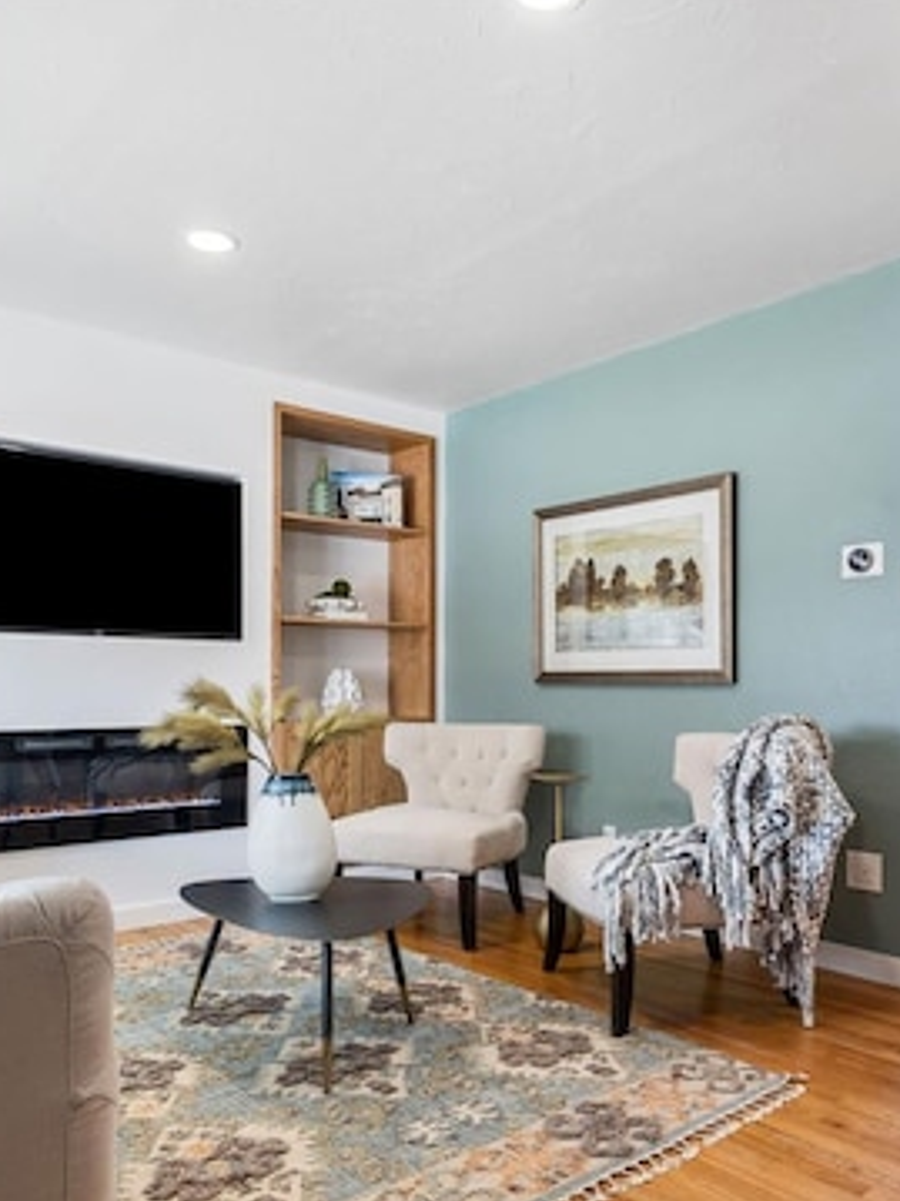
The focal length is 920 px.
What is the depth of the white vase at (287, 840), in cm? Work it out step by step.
Edge pixels: (293, 776), (293, 904)
Real size ≈ 35.3 cm
Apparent size = 904 - 776 = 128 px
Depth = focal length × real size / apparent size = 920 × 35.3 / 128 = 253.7 cm
